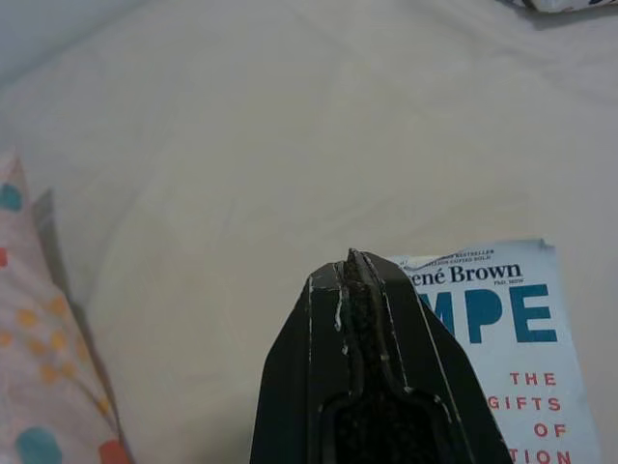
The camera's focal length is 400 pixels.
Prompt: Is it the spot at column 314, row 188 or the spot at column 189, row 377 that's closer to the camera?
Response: The spot at column 189, row 377

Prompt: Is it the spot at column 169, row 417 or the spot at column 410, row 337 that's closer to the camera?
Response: The spot at column 410, row 337

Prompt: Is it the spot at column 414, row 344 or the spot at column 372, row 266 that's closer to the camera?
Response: The spot at column 414, row 344

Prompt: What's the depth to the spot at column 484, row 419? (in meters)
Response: 0.058 m

